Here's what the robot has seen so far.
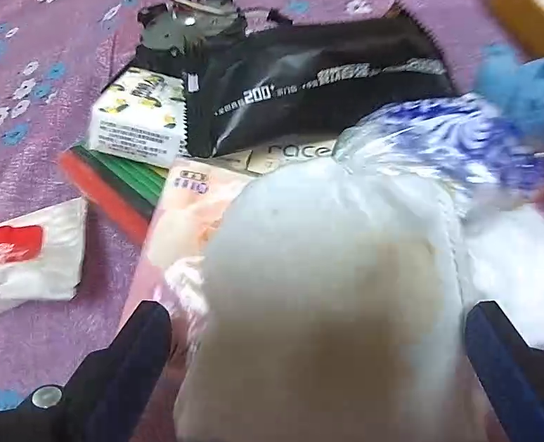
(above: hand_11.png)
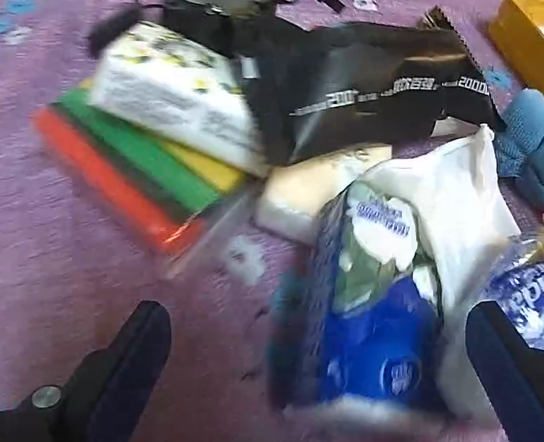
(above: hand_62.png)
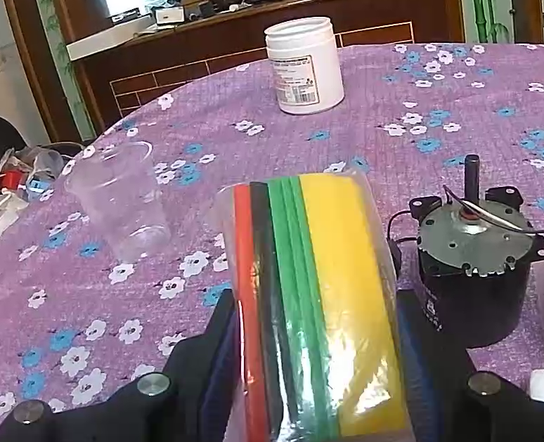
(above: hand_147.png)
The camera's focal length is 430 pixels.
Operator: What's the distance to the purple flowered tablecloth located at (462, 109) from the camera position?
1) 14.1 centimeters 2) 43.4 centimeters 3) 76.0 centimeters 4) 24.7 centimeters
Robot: 2
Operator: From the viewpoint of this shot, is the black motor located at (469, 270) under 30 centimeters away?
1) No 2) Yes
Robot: 2
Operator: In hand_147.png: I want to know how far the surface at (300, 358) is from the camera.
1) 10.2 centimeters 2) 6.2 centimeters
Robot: 1
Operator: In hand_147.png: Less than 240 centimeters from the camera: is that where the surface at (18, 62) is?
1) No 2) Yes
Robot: 2
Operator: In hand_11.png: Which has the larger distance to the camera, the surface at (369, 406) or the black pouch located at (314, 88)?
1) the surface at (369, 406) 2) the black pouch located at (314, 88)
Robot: 2
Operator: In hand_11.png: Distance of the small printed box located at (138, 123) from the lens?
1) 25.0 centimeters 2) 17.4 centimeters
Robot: 2
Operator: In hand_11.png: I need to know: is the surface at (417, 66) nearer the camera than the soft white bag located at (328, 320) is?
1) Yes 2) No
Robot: 2
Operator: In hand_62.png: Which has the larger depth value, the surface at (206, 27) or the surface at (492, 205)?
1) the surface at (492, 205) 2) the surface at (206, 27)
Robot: 2
